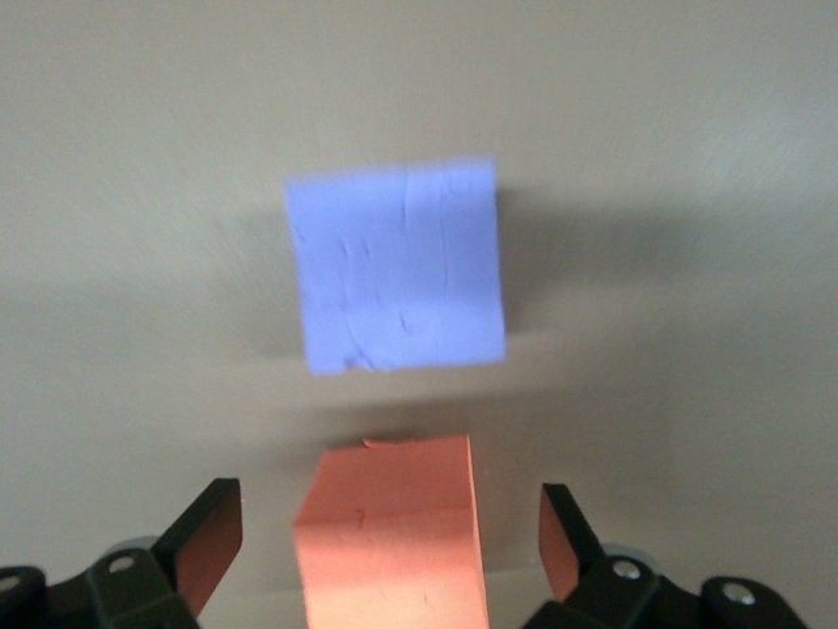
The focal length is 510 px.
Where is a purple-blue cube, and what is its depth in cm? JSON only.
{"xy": [398, 269], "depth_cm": 14.8}
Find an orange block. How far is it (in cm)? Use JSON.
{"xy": [385, 564], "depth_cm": 16.0}
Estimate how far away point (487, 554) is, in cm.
22.8
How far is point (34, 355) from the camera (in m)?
0.21
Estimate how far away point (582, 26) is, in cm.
19.1
